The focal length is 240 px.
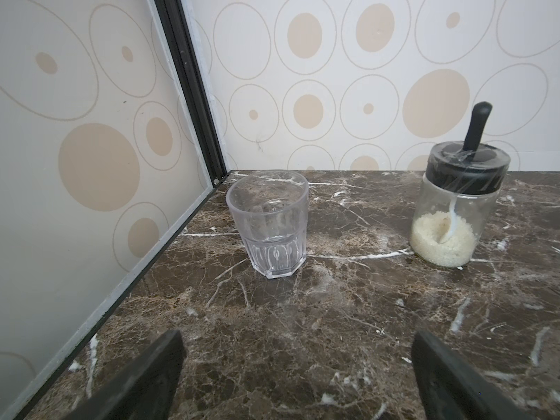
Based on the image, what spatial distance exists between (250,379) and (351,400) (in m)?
0.078

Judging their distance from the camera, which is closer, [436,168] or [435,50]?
[436,168]

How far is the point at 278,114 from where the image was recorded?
466 millimetres

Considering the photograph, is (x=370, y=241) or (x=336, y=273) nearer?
(x=336, y=273)

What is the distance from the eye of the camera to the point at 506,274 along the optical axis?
22.2cm

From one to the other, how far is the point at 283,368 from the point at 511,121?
0.508 m

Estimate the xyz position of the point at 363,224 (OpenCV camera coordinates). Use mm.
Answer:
(115, 19, 314)

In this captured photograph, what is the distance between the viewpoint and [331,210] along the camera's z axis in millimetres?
349

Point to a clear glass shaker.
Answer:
(452, 222)

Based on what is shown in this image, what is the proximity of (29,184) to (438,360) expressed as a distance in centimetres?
35.5

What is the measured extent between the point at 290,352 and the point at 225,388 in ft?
0.182

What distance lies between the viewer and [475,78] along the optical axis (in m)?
0.357

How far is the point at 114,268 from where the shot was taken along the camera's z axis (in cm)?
34.1

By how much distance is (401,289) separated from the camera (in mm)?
228

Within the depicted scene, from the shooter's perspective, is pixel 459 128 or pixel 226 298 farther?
pixel 459 128

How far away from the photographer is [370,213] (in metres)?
0.330

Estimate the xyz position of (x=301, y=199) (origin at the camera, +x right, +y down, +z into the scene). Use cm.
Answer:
(2.1, -0.9, 21.9)

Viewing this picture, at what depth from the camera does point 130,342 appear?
23.0cm

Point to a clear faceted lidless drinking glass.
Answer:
(267, 224)
